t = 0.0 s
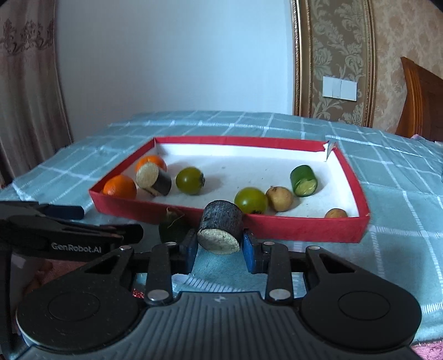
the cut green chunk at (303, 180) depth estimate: 9.0 inches
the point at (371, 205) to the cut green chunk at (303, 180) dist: 4.2 inches
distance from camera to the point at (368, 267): 5.7 inches
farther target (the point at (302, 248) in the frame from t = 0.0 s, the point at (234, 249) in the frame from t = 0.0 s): the point at (302, 248) in the frame from t = 0.0 s
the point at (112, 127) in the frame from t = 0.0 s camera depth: 25.2 inches
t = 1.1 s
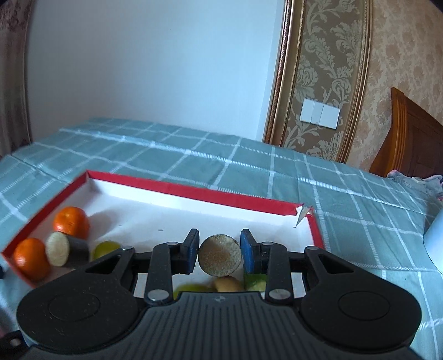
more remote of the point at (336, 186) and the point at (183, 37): the point at (183, 37)
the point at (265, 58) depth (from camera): 27.2 inches
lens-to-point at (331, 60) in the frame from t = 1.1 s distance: 23.7 inches
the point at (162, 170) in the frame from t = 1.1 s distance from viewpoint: 14.3 inches
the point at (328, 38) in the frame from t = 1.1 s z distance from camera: 22.0 inches
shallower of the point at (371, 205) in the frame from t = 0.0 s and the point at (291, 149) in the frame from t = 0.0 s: the point at (371, 205) in the frame from t = 0.0 s
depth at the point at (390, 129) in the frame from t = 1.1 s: 28.4 inches
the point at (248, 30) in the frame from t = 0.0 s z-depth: 27.8 inches
